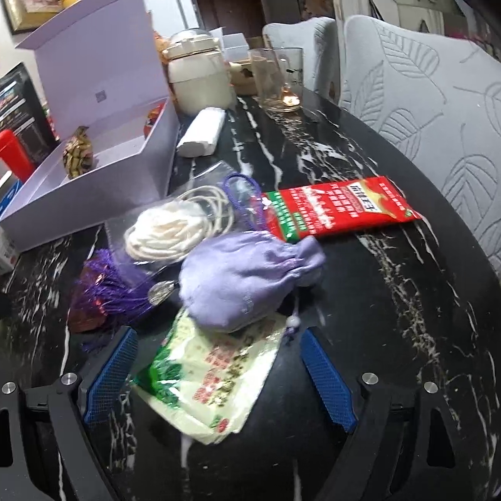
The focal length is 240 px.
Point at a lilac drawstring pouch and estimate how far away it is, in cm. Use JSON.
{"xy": [236, 279], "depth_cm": 10.9}
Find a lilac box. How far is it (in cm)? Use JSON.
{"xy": [120, 70], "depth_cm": 25.9}
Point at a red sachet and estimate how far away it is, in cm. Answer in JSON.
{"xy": [343, 205], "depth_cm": 15.6}
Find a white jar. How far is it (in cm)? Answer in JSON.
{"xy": [199, 79], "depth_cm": 28.4}
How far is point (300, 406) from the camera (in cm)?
9.8
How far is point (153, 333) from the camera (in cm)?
13.9
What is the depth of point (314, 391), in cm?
10.1
